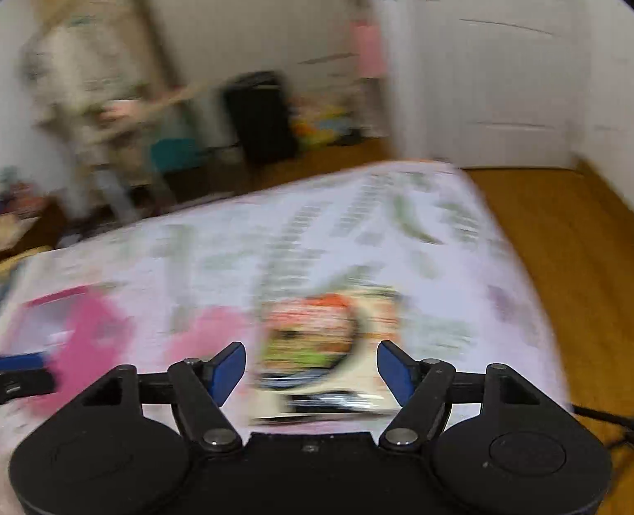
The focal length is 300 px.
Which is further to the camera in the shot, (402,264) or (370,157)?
(370,157)

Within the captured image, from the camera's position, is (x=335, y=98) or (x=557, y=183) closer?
(x=557, y=183)

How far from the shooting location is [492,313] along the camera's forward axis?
1.058 ft

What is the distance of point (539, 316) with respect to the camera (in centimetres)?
34.6

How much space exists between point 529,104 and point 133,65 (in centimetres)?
214.6

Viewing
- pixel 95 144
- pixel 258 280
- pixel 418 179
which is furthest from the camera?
pixel 95 144

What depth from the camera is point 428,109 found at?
1153 mm

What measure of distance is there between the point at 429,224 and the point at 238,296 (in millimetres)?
301

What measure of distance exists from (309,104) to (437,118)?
83.9 cm

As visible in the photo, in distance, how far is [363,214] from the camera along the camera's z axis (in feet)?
1.61

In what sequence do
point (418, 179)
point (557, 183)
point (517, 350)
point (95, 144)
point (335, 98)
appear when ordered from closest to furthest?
1. point (517, 350)
2. point (418, 179)
3. point (95, 144)
4. point (557, 183)
5. point (335, 98)

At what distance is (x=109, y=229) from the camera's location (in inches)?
61.94

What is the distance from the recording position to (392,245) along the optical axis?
0.43 m

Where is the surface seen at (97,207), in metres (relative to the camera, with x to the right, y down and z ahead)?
(-1.529, -0.382, 1.736)

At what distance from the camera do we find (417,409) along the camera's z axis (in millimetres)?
66

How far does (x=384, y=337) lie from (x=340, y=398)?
7.4 cm

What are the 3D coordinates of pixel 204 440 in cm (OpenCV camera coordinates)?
(-2.3, 3.7, 5.2)

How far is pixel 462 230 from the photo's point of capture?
1.398 feet

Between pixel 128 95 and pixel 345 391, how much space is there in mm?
1932

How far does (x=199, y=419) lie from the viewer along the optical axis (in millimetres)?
60

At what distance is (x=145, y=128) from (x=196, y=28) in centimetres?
69.3

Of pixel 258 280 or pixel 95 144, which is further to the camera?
pixel 95 144

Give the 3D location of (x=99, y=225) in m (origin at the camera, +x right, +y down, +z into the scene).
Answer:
(-1.372, -0.229, 1.590)
